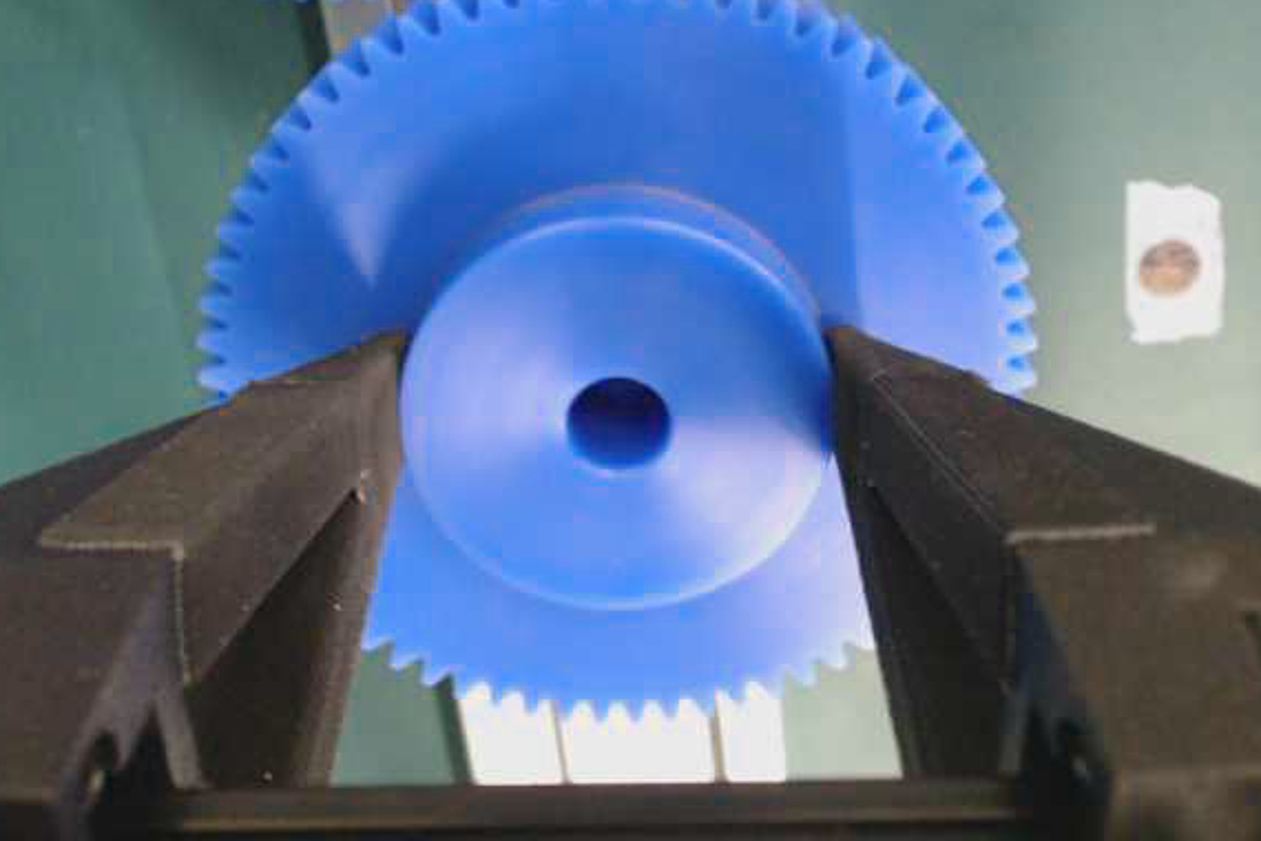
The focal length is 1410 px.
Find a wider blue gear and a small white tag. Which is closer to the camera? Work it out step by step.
Wider blue gear: pixel (618, 187), depth ≈ 16.1 cm
Small white tag: pixel (1173, 222), depth ≈ 26.6 cm
Compare the depths: 16.1 < 26.6
Closer to the camera: wider blue gear
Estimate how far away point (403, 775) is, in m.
0.32
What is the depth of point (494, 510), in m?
0.16
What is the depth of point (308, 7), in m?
0.25
